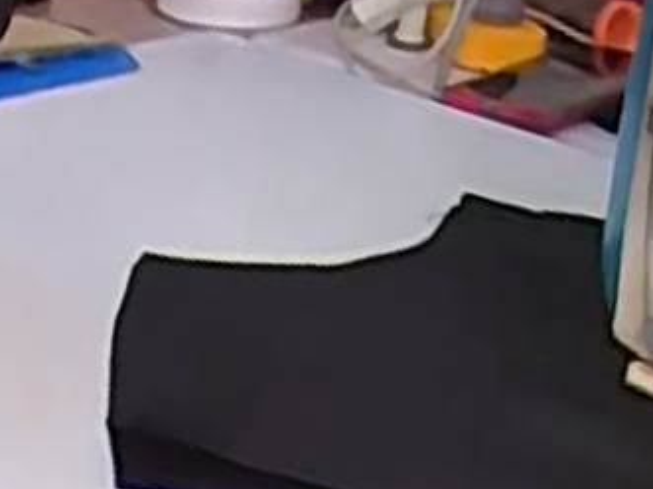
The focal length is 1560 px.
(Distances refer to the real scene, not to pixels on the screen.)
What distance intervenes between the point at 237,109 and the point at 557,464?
1.703ft

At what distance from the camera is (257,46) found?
99.6cm

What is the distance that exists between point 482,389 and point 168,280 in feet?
0.462

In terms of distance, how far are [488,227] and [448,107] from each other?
182mm

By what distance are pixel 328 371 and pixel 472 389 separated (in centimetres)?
5.4

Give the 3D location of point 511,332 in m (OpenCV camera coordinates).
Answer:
(0.070, 0.033, 0.606)

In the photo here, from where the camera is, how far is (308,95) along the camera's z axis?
0.991 meters

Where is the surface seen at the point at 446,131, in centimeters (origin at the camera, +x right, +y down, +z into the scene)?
(6.9, -6.6, 90.9)

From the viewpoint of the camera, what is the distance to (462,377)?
577 mm

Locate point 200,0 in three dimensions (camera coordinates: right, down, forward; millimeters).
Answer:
(-86, -166, 1054)

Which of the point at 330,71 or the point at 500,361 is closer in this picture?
the point at 500,361

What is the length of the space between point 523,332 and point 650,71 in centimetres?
22.2

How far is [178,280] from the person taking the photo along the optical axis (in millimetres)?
639

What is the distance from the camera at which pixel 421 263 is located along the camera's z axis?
2.211ft

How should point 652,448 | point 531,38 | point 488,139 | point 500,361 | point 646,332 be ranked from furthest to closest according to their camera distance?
1. point 531,38
2. point 488,139
3. point 500,361
4. point 652,448
5. point 646,332

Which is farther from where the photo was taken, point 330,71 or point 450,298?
point 330,71

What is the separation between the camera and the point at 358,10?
104.5cm

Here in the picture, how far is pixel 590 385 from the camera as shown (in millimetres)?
565

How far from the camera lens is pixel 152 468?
488 millimetres

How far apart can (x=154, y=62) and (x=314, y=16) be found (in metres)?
0.136

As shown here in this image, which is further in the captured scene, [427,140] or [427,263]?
[427,140]

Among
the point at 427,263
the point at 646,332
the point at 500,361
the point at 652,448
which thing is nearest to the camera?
the point at 646,332

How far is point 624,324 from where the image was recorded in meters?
0.441
